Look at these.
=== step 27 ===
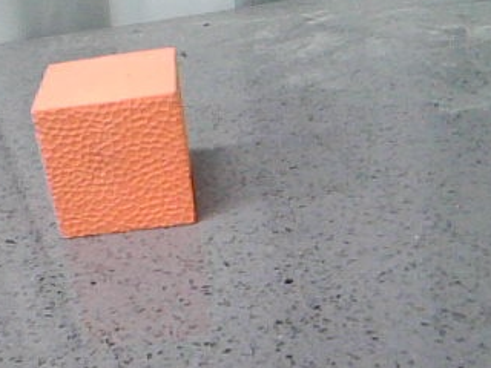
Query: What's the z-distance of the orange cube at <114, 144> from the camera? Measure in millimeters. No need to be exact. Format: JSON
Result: {"value_mm": 302}
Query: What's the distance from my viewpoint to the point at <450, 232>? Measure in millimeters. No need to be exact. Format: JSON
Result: {"value_mm": 299}
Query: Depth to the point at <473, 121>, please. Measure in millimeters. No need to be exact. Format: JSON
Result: {"value_mm": 389}
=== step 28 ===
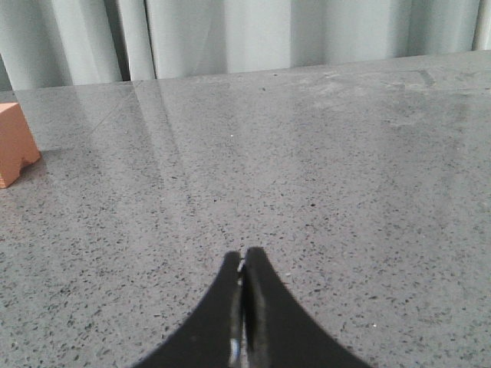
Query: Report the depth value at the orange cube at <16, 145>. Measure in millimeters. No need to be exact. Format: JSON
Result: {"value_mm": 359}
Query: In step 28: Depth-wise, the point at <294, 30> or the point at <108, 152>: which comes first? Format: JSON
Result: {"value": "point at <108, 152>"}
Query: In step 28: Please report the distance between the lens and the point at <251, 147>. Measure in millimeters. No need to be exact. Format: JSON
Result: {"value_mm": 373}
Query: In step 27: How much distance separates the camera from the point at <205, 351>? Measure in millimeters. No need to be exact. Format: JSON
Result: {"value_mm": 244}
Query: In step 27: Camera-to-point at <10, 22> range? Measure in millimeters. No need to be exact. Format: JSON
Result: {"value_mm": 633}
